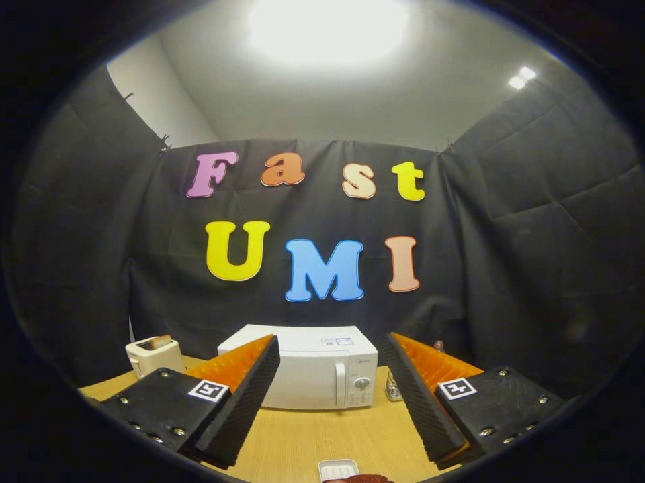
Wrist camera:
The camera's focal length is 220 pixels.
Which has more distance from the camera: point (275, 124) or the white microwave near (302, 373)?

point (275, 124)

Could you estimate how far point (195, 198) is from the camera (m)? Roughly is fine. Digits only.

0.98

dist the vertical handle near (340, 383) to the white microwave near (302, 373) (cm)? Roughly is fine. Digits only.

10

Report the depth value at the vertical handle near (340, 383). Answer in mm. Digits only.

420

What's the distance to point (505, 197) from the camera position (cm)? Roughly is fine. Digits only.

67

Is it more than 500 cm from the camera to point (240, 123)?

No

